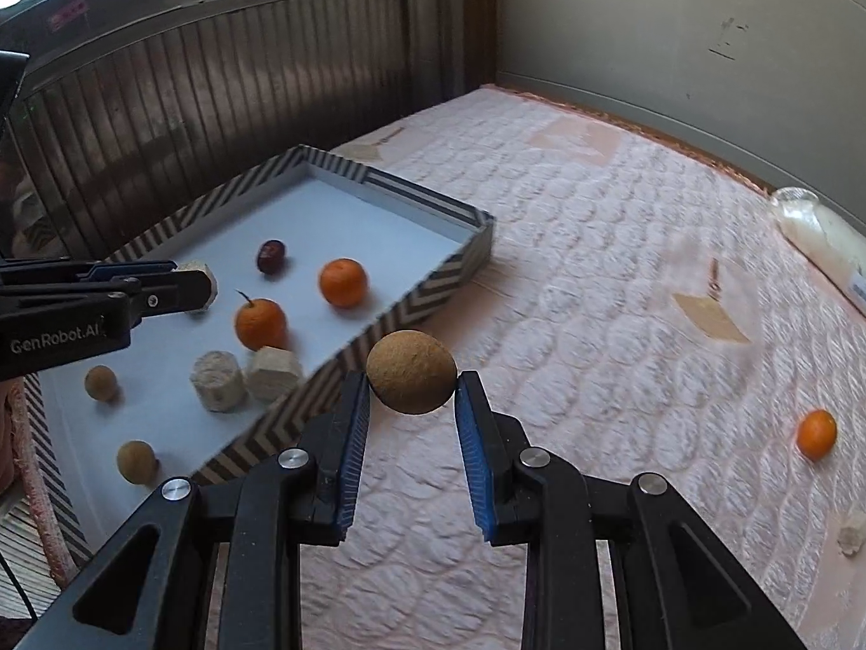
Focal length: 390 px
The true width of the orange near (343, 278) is 3.0 cm.
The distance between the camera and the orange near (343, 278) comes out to 23.9 cm.
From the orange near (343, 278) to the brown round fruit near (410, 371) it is 13.6 cm.
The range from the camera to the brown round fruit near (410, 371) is 11.3 cm.
